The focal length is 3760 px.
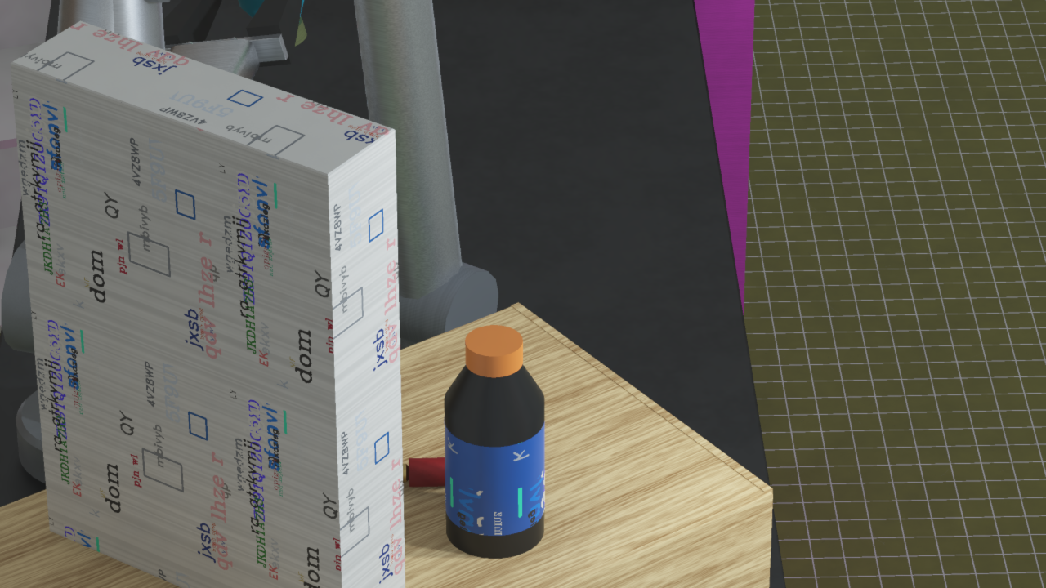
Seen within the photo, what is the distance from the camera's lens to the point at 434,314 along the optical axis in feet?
8.26

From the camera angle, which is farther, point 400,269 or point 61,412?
point 400,269

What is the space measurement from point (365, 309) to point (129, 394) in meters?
0.16

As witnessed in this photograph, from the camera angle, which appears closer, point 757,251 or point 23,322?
point 23,322

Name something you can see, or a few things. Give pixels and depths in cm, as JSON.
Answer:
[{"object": "bottle", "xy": [494, 449], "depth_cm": 195.4}]

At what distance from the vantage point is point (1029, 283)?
4262 millimetres

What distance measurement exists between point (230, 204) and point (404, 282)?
70.9 centimetres

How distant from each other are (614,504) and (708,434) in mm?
585

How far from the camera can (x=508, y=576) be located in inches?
77.88

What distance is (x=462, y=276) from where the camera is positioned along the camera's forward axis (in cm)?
252.3

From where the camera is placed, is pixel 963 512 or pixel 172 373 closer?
pixel 172 373

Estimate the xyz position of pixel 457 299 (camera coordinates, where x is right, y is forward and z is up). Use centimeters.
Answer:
(-4.4, 251.6, -0.4)

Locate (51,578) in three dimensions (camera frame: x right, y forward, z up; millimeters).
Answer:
(-248, 1977, -150)

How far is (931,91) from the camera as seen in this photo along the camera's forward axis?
4.64m

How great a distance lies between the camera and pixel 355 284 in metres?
1.82

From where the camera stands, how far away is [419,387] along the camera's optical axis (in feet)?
6.99

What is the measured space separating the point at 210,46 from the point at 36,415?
294 mm

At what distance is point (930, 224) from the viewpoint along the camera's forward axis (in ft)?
14.34
